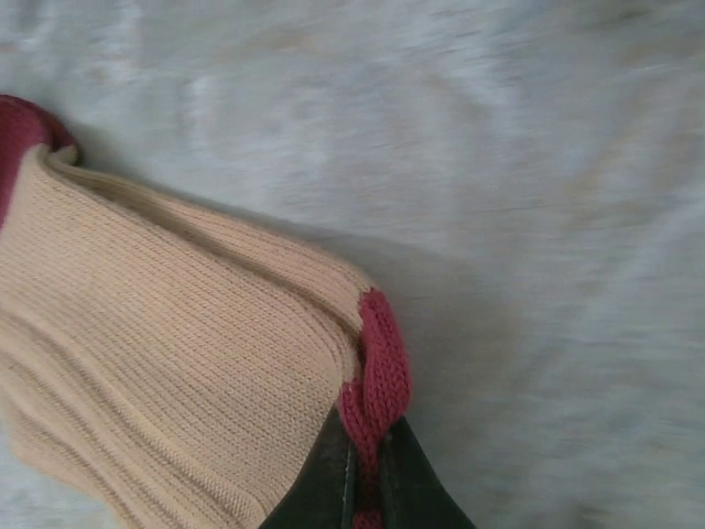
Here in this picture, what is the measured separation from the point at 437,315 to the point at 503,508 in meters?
0.043

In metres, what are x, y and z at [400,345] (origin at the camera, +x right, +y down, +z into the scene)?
(0.009, 0.017, 0.093)

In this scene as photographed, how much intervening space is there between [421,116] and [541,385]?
66mm

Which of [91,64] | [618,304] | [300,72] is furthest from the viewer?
[91,64]

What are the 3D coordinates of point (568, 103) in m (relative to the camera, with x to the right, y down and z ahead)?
(0.046, -0.035, 0.093)

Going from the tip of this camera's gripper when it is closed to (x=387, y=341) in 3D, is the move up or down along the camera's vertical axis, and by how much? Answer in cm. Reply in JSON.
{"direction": "up", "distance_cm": 1.8}

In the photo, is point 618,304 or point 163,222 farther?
point 163,222

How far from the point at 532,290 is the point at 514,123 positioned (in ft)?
0.122

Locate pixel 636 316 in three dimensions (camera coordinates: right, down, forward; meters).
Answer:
(0.057, 0.010, 0.087)

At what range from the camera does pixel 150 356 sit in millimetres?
113

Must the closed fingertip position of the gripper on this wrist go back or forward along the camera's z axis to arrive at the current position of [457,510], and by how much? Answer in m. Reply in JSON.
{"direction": "back", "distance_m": 0.041}

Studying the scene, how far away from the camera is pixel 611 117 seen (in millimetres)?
90

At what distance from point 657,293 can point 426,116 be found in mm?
62

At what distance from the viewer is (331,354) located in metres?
0.098

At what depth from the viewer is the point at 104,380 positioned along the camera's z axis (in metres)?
0.115

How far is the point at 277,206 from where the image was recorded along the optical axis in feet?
0.367

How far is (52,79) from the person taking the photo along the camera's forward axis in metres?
0.139

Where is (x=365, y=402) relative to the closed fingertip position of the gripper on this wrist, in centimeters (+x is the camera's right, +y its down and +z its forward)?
(0.0, -0.7, -0.8)

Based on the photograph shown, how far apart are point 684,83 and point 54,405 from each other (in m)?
0.172

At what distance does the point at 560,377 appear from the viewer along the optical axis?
0.090 m

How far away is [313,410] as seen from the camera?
0.331 feet

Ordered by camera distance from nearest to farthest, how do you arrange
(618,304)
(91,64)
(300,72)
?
(618,304), (300,72), (91,64)

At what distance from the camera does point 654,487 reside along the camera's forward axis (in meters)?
0.084

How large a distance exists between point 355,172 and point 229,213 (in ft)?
0.119

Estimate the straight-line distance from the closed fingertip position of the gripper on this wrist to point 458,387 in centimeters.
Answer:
2.2

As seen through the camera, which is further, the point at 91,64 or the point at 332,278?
the point at 91,64

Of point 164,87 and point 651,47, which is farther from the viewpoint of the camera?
point 164,87
